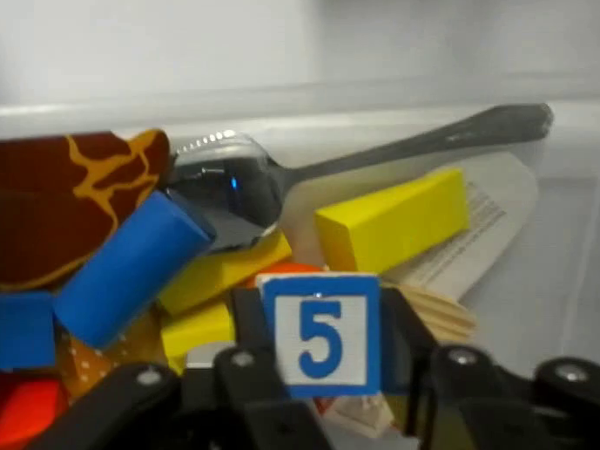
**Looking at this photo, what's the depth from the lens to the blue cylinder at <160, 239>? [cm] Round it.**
About 23 centimeters.

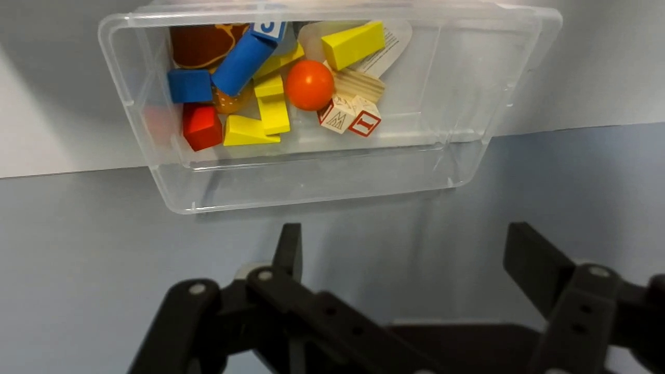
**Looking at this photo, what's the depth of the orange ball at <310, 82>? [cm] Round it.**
About 38 centimeters.

